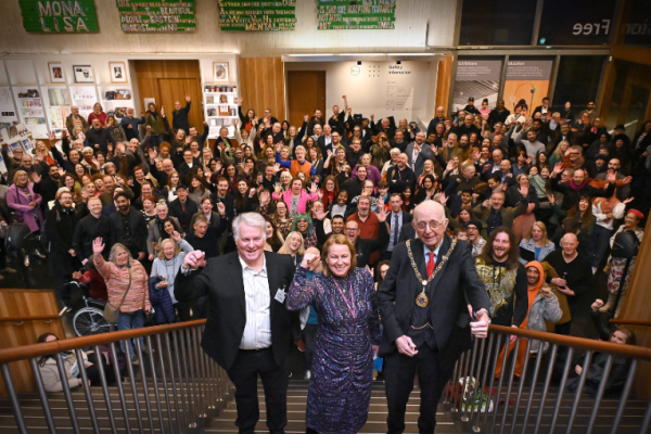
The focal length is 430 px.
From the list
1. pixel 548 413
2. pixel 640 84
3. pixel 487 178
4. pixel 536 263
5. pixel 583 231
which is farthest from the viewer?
pixel 640 84

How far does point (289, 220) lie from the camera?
573cm

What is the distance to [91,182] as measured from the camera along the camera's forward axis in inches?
242

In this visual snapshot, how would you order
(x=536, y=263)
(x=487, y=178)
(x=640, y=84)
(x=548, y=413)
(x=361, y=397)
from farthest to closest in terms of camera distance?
(x=640, y=84), (x=487, y=178), (x=536, y=263), (x=548, y=413), (x=361, y=397)

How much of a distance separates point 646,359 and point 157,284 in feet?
13.6

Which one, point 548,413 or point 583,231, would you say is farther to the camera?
point 583,231

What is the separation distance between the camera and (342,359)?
8.28ft

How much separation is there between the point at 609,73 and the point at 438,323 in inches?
477

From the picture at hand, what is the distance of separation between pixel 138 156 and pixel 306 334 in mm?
5267

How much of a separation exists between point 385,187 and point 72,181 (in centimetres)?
465

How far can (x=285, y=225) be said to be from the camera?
225 inches

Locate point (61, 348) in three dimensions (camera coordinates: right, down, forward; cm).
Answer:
(-115, 58, 190)

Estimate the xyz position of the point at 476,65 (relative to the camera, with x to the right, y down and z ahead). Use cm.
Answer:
(410, -410, 1177)

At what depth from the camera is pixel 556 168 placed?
21.4 feet

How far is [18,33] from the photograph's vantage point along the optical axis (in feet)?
39.2

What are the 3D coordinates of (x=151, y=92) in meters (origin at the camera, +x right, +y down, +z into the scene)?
(-5.04, -3.60, 12.59)

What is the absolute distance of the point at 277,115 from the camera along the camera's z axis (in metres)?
12.7

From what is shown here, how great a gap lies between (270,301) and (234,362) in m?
0.45

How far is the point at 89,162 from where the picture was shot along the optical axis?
760 cm

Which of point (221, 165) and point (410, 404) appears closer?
point (410, 404)

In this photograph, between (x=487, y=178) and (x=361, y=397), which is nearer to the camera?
(x=361, y=397)

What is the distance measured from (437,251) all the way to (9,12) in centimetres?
1430

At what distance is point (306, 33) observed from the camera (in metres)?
11.9
